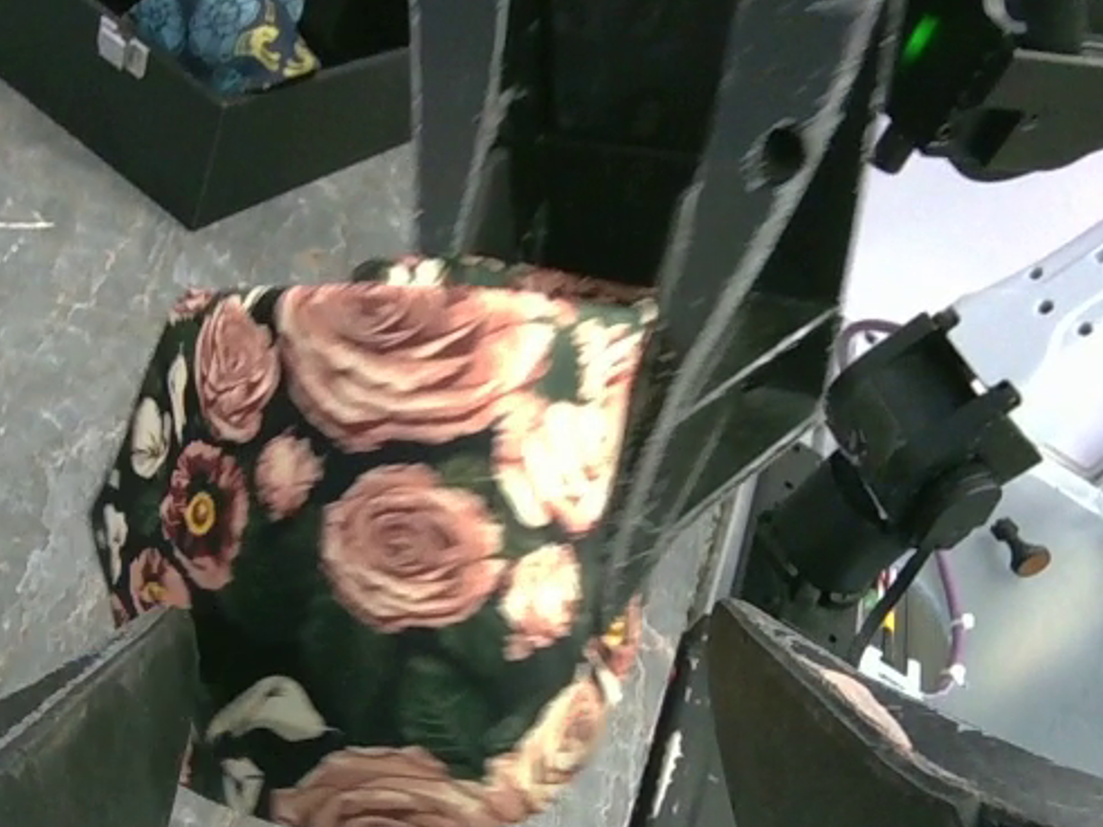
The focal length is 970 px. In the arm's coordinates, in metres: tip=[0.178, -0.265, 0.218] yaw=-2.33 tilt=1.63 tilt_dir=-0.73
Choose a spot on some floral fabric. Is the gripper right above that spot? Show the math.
Floral fabric: pixel (356, 502)
Spot straight below the gripper: (447, 625)
Gap right in the picture ~ -0.021 m
Gap up in the picture ~ -0.004 m
Picture right, in the arm's axes = (cos(yaw), sin(yaw)) = (cos(-2.33), sin(-2.33)) = (-0.688, -0.725)
Picture up, in the arm's axes = (-sin(yaw), cos(yaw)) = (0.725, -0.688)
Move = gap right * picture right + gap up * picture up = -0.021 * (-0.688, -0.725) + (-0.004) * (0.725, -0.688) = (0.012, 0.018) m
New position = tip + move = (0.178, -0.265) + (0.012, 0.018) = (0.190, -0.247) m
Distance to move = sqrt(0.012**2 + 0.018**2) = 0.022 m
Lined up (within 0.02 m)? 0.022 >= 0.02, so no
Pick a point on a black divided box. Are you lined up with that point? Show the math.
Black divided box: pixel (216, 151)
Spot straight below the gripper: (447, 625)
Gap right in the picture ~ -0.071 m
Gap up in the picture ~ 0.367 m
Picture right, in the arm's axes = (cos(yaw), sin(yaw)) = (cos(-2.33), sin(-2.33)) = (-0.688, -0.725)
Picture up, in the arm's axes = (-sin(yaw), cos(yaw)) = (0.725, -0.688)
Move = gap right * picture right + gap up * picture up = -0.071 * (-0.688, -0.725) + 0.367 * (0.725, -0.688) = (0.315, -0.201) m
New position = tip + move = (0.178, -0.265) + (0.315, -0.201) = (0.493, -0.466) m
Distance to move = sqrt(0.315**2 + (-0.201)**2) = 0.374 m
Lined up (within 0.02 m)? 0.374 >= 0.02, so no
